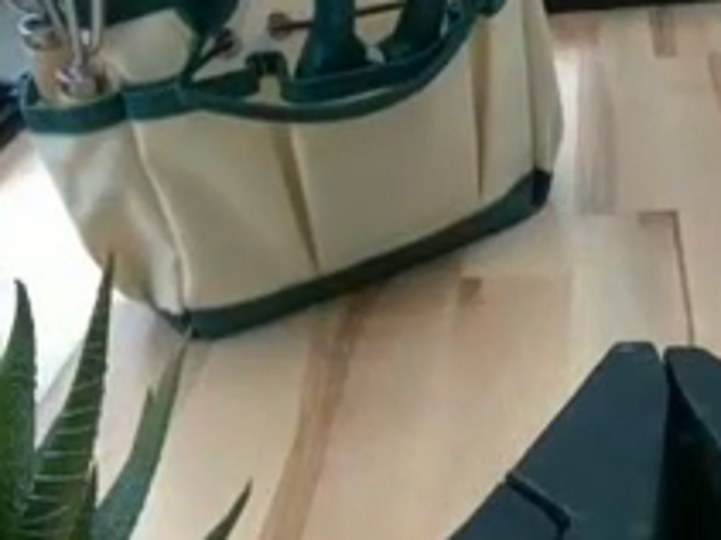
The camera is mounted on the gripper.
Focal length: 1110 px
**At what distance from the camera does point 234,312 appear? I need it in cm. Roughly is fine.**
Estimated at 39 cm.

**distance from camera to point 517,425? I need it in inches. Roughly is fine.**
12 in from the camera.

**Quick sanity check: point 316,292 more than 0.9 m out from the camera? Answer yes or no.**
No

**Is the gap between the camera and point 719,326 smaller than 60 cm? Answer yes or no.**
Yes

